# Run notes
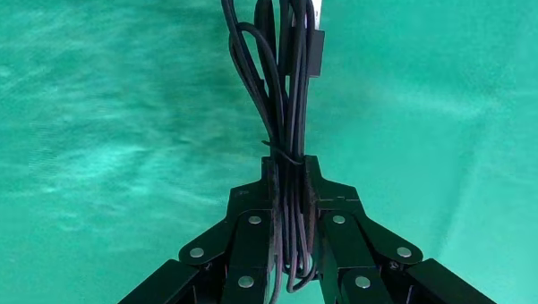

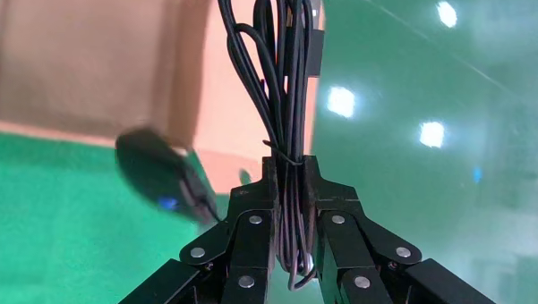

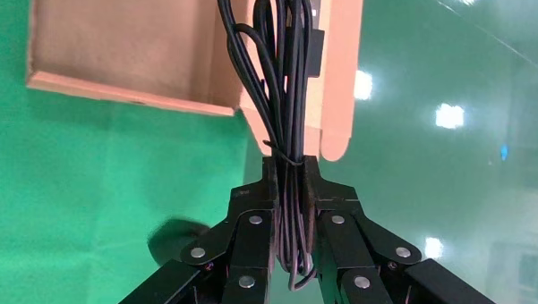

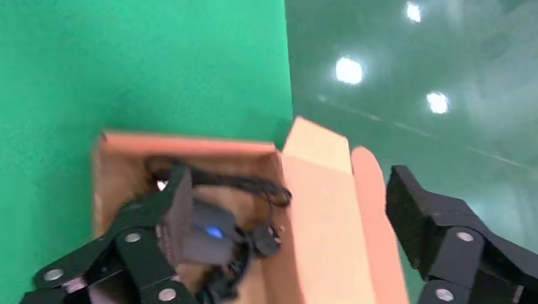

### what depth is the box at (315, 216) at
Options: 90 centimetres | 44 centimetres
44 centimetres

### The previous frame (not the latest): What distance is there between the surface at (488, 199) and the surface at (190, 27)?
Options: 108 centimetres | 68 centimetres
68 centimetres

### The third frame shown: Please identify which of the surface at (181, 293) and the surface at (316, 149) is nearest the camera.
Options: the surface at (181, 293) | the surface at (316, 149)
the surface at (181, 293)

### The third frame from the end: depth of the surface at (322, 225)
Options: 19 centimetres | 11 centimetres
11 centimetres

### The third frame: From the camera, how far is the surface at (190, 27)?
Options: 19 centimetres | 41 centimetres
41 centimetres

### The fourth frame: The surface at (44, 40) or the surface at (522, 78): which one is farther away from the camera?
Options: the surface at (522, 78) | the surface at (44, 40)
the surface at (522, 78)

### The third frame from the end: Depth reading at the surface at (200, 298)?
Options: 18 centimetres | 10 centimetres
10 centimetres

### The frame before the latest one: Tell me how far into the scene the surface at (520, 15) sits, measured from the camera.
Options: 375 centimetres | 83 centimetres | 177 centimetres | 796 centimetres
83 centimetres

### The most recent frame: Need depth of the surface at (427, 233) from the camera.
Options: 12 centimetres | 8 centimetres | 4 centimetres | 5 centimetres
12 centimetres

